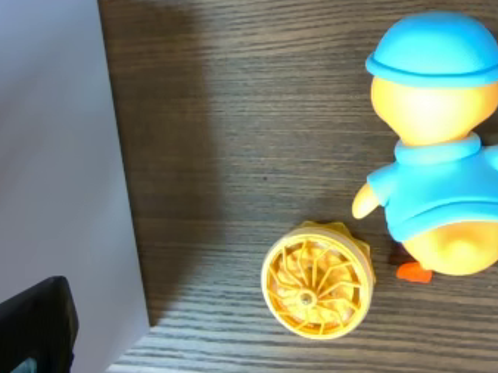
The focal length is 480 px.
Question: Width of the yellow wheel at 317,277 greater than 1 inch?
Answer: Yes

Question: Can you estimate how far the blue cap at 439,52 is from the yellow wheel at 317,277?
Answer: 11.1 centimeters

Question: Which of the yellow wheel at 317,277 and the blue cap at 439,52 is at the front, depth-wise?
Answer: The blue cap

